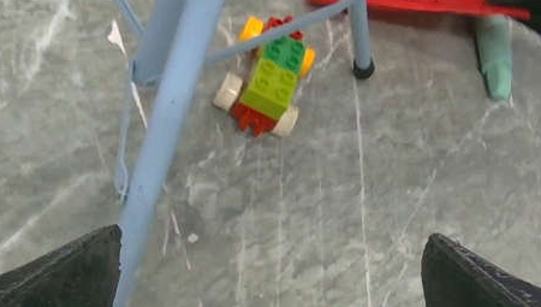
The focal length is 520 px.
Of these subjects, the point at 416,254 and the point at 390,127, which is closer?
the point at 416,254

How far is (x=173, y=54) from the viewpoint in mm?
196

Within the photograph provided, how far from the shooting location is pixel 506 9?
0.499 metres

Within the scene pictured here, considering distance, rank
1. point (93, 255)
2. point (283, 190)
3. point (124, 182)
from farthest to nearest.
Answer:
point (283, 190) → point (124, 182) → point (93, 255)

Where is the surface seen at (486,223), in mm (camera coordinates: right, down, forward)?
(203, 66, 478)

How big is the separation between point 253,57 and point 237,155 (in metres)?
0.092

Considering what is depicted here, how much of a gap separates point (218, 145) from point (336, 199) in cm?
10.4

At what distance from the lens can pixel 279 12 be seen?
480mm

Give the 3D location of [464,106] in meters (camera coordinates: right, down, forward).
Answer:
(0.204, -0.049, 0.539)

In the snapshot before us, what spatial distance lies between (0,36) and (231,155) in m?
0.174

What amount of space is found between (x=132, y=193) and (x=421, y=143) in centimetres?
33.8

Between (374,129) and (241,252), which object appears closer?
(241,252)

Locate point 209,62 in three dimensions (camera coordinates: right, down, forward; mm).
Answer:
(-47, -71, 413)

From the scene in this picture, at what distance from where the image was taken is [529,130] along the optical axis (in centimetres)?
57.2

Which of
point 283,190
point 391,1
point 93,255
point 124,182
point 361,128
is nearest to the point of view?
point 93,255

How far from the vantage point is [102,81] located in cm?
37.3

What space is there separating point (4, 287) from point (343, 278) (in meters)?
0.313

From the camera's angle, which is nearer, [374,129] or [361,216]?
[361,216]

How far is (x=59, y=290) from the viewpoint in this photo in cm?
11.1

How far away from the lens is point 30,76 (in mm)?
352

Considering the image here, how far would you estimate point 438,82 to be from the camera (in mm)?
537

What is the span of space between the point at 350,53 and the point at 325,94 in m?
0.063

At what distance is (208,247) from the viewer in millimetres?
352
